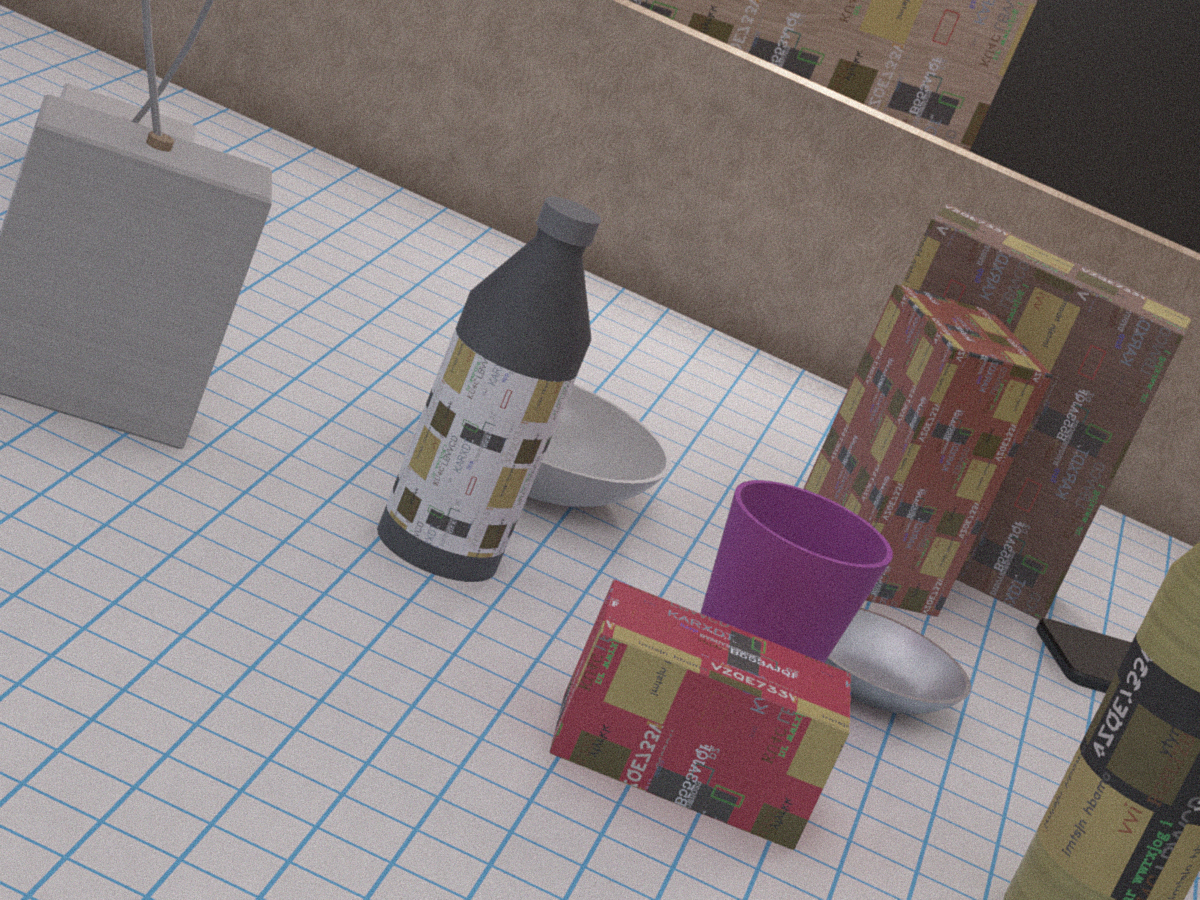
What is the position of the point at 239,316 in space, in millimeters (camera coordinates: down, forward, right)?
(-79, 1687, -215)

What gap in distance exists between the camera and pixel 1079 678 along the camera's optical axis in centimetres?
165.8

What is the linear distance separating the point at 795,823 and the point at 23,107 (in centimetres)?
83.6

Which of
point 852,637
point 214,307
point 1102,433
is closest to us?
point 214,307

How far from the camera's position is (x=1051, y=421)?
5.582ft

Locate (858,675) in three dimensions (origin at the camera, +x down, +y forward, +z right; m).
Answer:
(0.119, 1.489, 0.136)

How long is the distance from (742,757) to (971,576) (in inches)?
18.02

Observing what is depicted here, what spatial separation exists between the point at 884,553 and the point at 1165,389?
603mm

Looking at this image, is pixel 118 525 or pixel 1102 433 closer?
pixel 118 525

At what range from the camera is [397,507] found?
1.462 metres

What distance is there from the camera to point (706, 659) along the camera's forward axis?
4.330 ft

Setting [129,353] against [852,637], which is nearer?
[129,353]

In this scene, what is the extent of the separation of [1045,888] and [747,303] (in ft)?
2.546

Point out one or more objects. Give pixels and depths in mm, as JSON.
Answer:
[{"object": "bowl", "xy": [897, 667], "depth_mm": 1566}]

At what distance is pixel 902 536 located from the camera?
1.640 m

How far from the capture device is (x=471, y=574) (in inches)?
57.67

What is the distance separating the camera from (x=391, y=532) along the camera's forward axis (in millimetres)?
1465

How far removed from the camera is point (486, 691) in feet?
4.461
